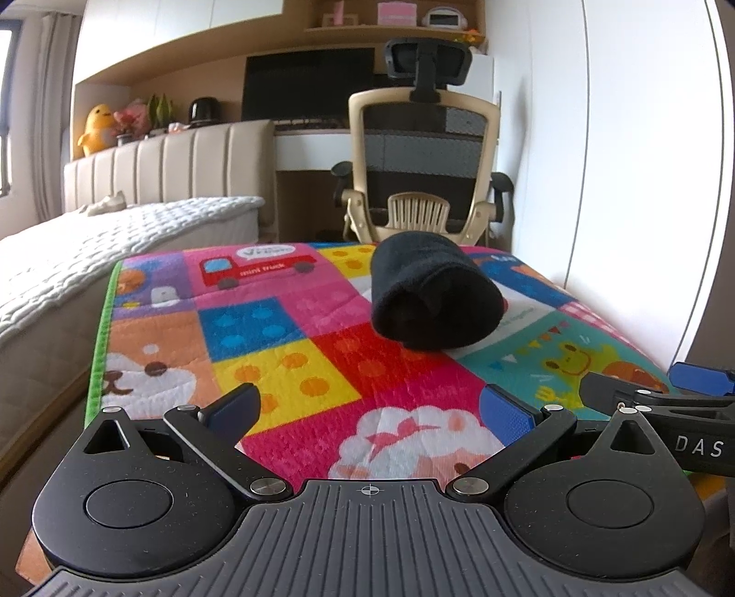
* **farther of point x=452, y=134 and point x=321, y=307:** point x=452, y=134
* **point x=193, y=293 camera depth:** 0.377 m
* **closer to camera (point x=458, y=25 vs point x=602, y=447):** point x=602, y=447
